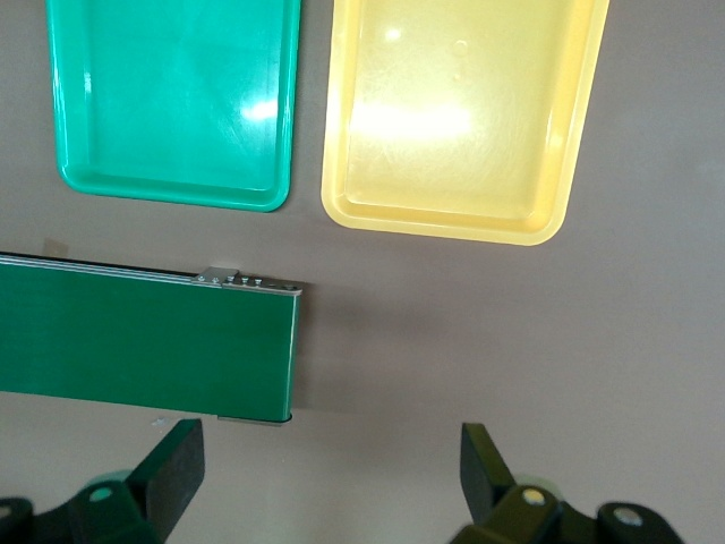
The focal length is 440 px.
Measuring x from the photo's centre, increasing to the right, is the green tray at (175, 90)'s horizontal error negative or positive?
negative
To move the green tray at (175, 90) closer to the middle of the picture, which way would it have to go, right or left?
right
